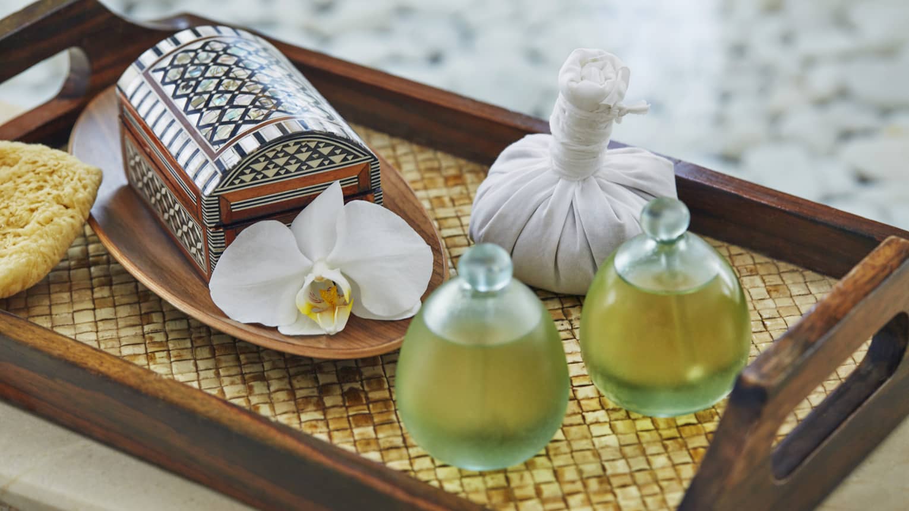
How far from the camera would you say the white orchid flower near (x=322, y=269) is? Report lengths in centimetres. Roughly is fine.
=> Approx. 75 centimetres
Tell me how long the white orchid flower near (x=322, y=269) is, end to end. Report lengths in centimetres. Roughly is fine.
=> Approx. 10 centimetres
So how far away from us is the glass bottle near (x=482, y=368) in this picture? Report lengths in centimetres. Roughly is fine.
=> Approx. 66 centimetres
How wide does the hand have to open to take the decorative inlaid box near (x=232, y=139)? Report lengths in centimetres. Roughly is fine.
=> Approx. 10 centimetres
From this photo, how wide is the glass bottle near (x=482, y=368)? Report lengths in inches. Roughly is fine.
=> Approx. 3 inches
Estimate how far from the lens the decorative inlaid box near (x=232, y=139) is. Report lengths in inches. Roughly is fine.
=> Approx. 30 inches
